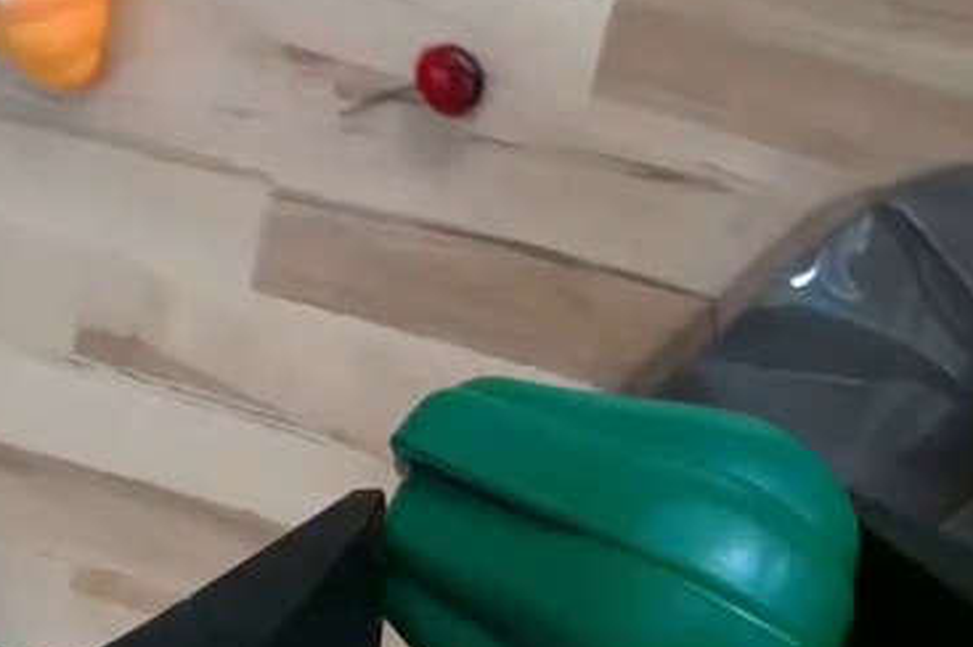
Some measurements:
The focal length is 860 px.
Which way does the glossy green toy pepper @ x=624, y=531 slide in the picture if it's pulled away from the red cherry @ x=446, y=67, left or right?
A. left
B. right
B. right
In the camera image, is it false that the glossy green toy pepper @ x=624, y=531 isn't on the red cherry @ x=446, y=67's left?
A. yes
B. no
B. no
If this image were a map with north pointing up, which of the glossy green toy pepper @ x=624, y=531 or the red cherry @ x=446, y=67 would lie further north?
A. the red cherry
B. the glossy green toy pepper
A. the red cherry
